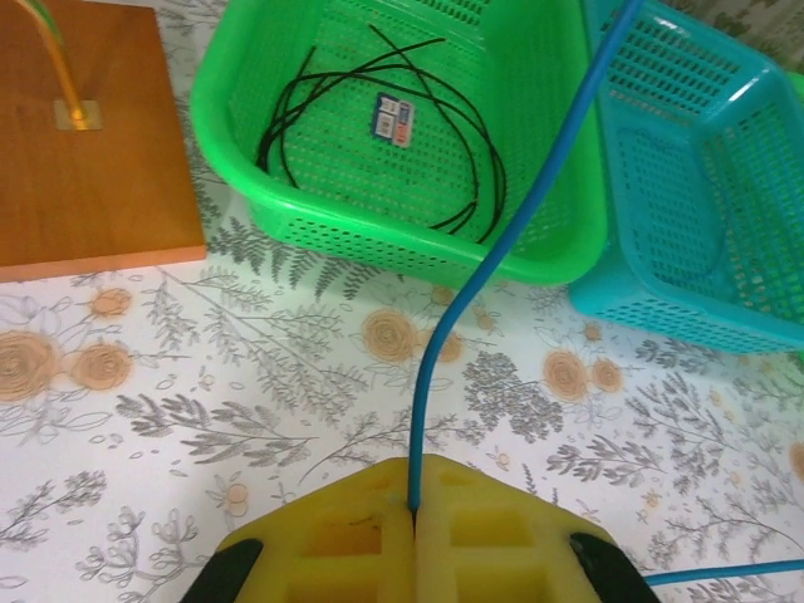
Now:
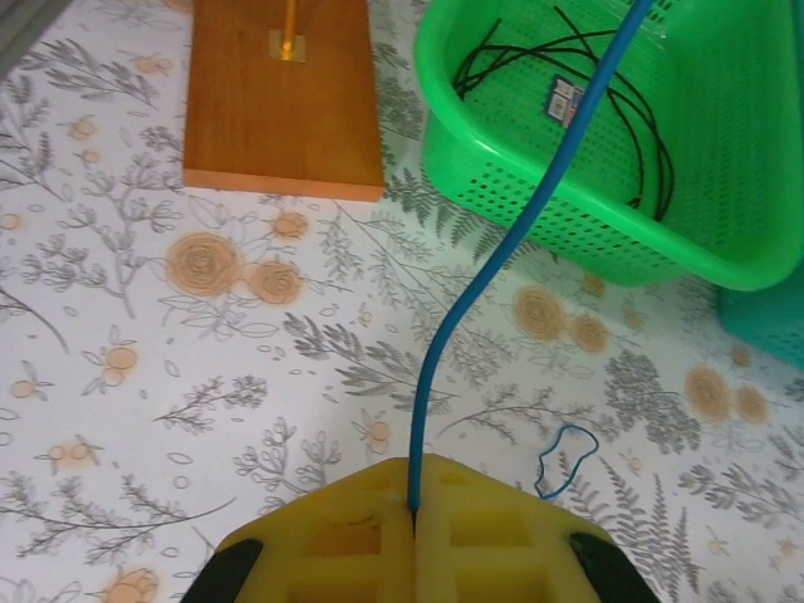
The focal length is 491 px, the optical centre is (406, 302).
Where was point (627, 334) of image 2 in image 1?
[481, 336]
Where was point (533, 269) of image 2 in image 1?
[379, 293]
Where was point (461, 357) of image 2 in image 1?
[314, 398]
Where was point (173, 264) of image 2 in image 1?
out of view
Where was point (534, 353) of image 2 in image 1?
[390, 376]
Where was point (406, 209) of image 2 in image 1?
[238, 259]
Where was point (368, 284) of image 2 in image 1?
[206, 346]
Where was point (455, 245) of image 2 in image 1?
[294, 286]
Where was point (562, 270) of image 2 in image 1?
[408, 288]
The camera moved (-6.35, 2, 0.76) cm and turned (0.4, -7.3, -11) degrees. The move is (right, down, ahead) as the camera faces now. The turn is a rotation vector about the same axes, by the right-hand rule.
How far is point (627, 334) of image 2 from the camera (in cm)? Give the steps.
Match in image 1: (481, 336)
Lens distortion: small
Without the rotation = (481, 336) rotated by (-0.4, 7.3, 11) degrees = (538, 361)
Disparity in x = 538 - 627 = -89 px
Pixels from centre = 538 - 406 = 132 px
Depth = (focal length * move right - pixels from centre * move ahead) / disparity = (491 * (-6.35) - 132 * 0.76) / (-89) = (-3117.85 - 100.32) / (-89) = -3218.17 / (-89) = 36.2 cm
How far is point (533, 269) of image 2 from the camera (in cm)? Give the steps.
Match in image 1: (379, 293)
Lens distortion: small
Without the rotation = (379, 293) rotated by (-0.4, 7.3, 11) degrees = (443, 297)
Disparity in x = 443 - 533 = -90 px
Pixels from centre = 443 - 406 = 37 px
Depth = (focal length * move right - pixels from centre * move ahead) / disparity = (491 * (-6.35) - 37 * 0.76) / (-90) = (-3117.85 - 28.12) / (-90) = -3145.97 / (-90) = 35.0 cm
